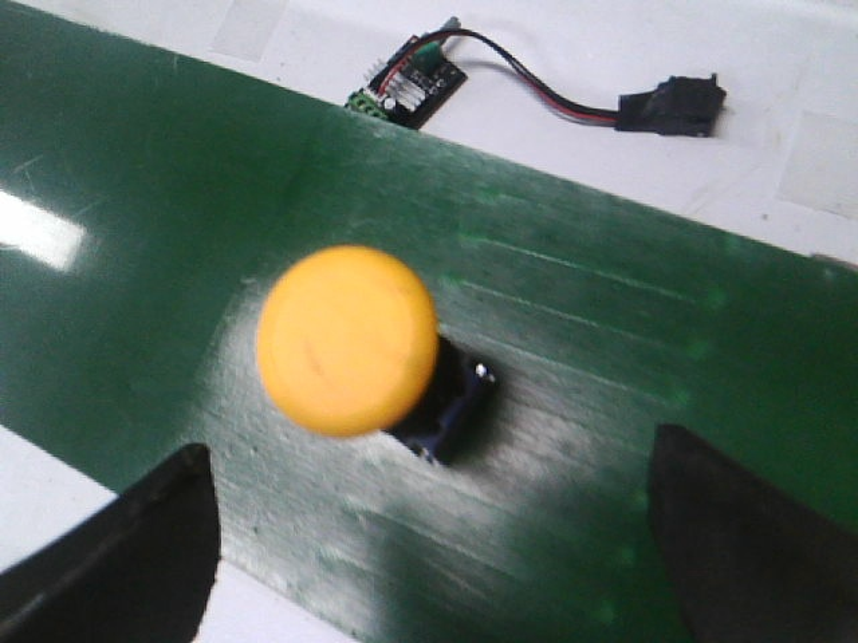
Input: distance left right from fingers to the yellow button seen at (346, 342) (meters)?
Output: 0.019 meters to the left
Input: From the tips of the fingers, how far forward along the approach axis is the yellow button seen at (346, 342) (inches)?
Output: 0.9 inches
